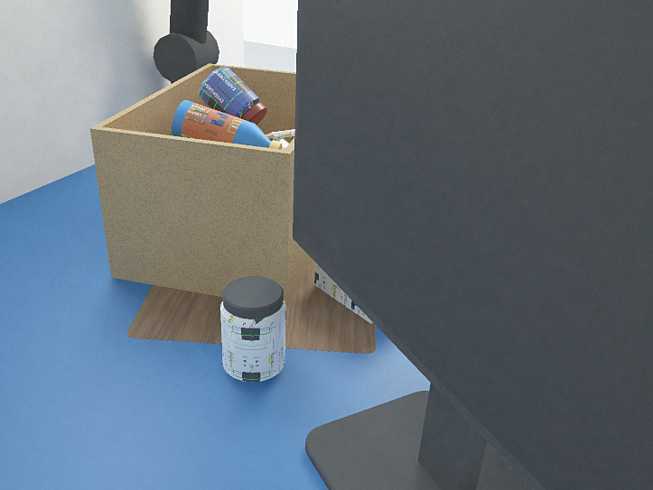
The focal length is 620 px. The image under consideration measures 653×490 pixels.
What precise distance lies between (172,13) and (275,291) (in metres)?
0.78

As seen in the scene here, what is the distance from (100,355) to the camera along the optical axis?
2.405 ft

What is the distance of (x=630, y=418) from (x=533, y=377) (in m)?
0.07

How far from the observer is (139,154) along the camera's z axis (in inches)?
30.46

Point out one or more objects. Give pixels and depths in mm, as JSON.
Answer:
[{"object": "jar", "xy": [253, 328], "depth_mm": 660}, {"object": "bottle", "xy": [217, 126], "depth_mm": 853}]

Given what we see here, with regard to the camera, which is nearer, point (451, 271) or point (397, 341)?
point (451, 271)

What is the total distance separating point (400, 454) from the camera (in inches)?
24.01

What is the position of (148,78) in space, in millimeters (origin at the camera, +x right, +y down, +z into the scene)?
(-378, -353, 1313)

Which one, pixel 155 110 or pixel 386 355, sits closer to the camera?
pixel 386 355

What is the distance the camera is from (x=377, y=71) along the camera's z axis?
51.7 centimetres

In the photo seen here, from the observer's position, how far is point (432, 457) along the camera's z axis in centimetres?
57.8

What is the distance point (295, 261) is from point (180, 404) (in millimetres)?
256

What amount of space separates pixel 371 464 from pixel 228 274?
13.23 inches

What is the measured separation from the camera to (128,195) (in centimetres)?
80.6

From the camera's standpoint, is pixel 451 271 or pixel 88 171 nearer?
pixel 451 271

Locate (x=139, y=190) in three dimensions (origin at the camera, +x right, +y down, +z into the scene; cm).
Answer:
(-24.1, -7.0, 79.9)

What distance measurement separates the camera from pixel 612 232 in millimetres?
341

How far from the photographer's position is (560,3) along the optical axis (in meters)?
0.34
